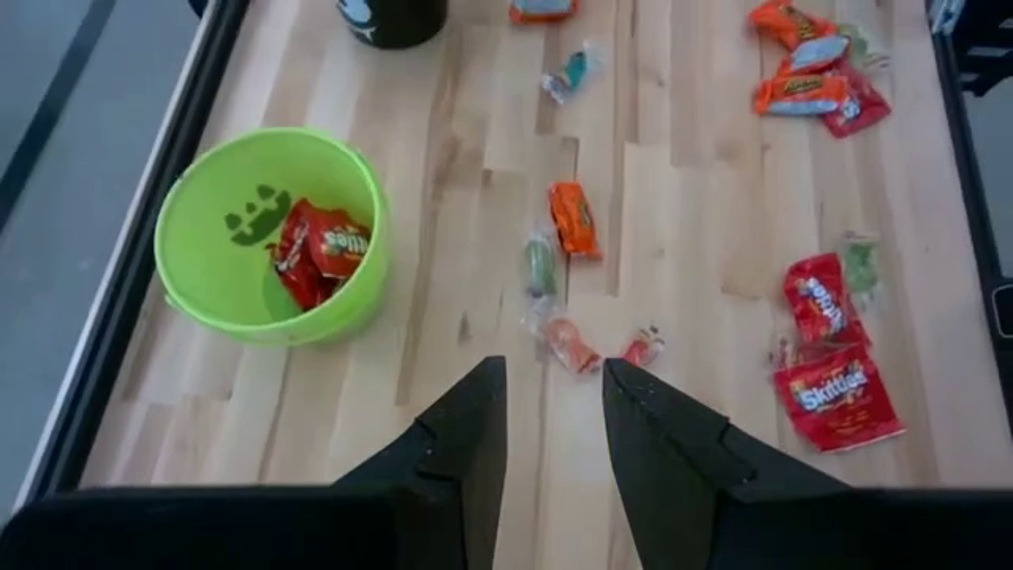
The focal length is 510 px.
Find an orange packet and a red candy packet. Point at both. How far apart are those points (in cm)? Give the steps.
Orange packet: at (800, 94), depth ~ 49.2 cm
Red candy packet: at (831, 390), depth ~ 40.4 cm
Offset in the image plane ~ 27.1 cm
Depth offset = 49.2 - 40.4 = 8.8 cm
Distance = sqrt(offset in the image plane**2 + depth offset**2) = sqrt(27.1**2 + 8.8**2) = 28.5 cm
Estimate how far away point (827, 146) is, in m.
0.491
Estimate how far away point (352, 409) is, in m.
0.409
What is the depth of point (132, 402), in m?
0.408
